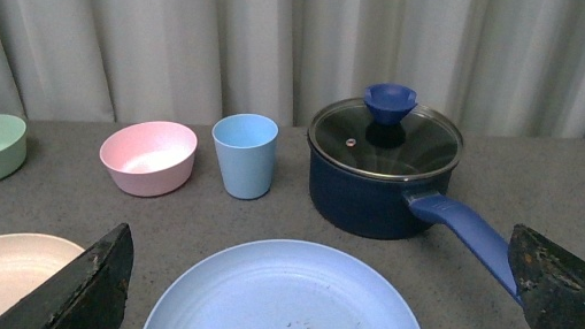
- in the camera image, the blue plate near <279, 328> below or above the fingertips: below
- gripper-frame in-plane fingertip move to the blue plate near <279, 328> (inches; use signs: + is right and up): -0.1, -10.9
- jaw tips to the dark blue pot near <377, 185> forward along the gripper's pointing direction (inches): 11.5
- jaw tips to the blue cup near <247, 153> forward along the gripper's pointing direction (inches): 14.1
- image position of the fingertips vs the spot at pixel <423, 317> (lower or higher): higher
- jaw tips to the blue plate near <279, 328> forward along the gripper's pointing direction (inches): 7.2
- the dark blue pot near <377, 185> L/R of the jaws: right
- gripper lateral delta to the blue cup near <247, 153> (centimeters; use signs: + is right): -3.9
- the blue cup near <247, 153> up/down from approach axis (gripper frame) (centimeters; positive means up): -20.8
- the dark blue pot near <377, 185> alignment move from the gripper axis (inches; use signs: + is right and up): 3.7, -8.0
